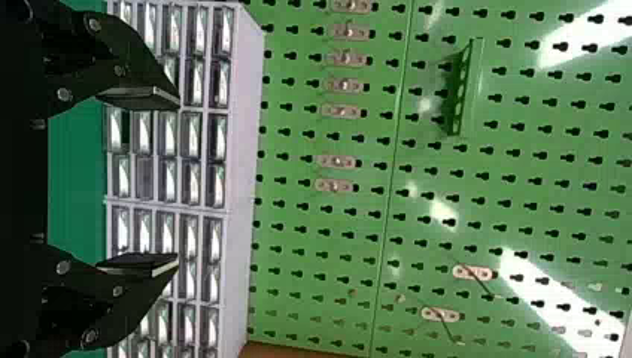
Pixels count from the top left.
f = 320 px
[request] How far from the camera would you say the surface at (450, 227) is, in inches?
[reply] Close to 27.1in.
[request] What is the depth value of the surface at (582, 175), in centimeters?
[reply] Looks like 64.7cm.
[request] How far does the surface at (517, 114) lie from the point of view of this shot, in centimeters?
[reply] It's 64.6cm away.
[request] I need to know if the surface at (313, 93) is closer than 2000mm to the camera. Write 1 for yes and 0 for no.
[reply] 1
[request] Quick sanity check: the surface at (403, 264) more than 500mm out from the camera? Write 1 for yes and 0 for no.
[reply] 1
